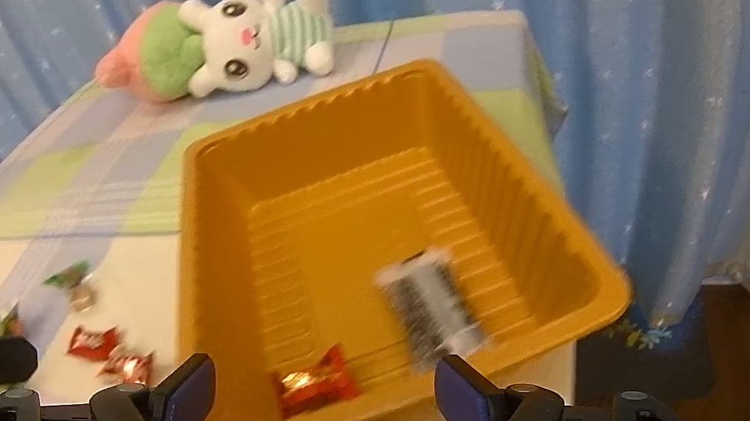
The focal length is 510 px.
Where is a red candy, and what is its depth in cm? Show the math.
Pixel: (317, 380)
Endpoints: (280, 393), (348, 370)
Apparent span = √((348 - 280)² + (393 - 370)²) = 72 px
True span ≈ 3.9 cm
Distance from the camera = focal length × true span / apparent span = 510 × 3.9 / 72 = 27.6 cm
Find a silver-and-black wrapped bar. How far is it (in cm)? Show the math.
Pixel: (428, 308)
Endpoints: (400, 324), (461, 295)
Apparent span = √((461 - 400)² + (324 - 295)²) = 68 px
True span ≈ 3.8 cm
Distance from the camera = focal length × true span / apparent span = 510 × 3.8 / 68 = 28.5 cm
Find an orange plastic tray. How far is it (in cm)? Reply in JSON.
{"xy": [206, 248], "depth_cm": 31.8}
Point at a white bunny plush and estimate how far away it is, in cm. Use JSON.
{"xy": [226, 49], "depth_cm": 55.7}
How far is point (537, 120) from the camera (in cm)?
41.5
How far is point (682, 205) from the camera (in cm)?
72.8
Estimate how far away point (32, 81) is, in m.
1.000
